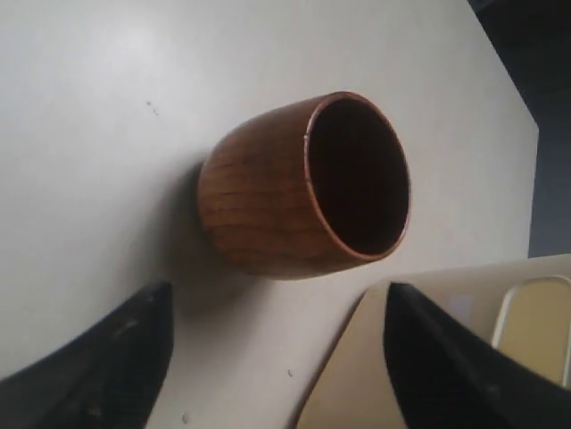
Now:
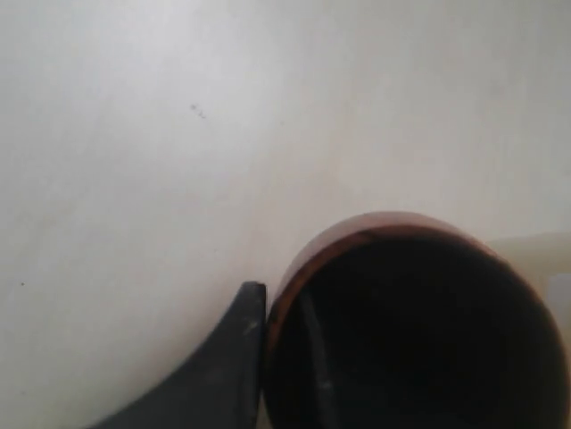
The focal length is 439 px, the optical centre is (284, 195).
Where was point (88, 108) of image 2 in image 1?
[52, 71]
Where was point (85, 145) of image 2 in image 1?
[42, 103]
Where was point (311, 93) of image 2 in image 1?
[264, 109]
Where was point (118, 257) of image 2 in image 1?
[55, 215]
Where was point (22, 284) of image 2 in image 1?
out of view
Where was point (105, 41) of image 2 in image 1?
[80, 18]
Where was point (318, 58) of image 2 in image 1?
[273, 81]
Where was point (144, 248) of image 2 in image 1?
[83, 213]
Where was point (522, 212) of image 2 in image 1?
[441, 257]
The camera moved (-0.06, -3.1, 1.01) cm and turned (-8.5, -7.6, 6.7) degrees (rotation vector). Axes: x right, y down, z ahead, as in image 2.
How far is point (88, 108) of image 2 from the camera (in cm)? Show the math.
Same point in image 1: (52, 71)
Lens distortion: small
Without the rotation = (52, 71) rotated by (8.5, 7.6, -6.7) degrees = (97, 32)
Parallax in y = 32 - 108 = -76 px
Pixels from centre = 32 - 195 = -163 px
Depth = (focal length · move down - pixels from centre · move ahead) / parallax = (439 · (-3.1) - (-163) · 1.01) / (-76) = (-1360.9 - (-164.63)) / (-76) = -1196.27 / (-76) = 15.7 cm
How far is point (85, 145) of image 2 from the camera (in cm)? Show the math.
Same point in image 1: (42, 103)
Lens distortion: small
Without the rotation = (42, 103) rotated by (8.5, 7.6, -6.7) degrees = (94, 66)
Parallax in y = 66 - 145 = -79 px
Pixels from centre = 66 - 195 = -129 px
Depth = (focal length · move down - pixels from centre · move ahead) / parallax = (439 · (-3.1) - (-129) · 1.01) / (-79) = (-1360.9 - (-130.29)) / (-79) = -1230.61 / (-79) = 15.6 cm
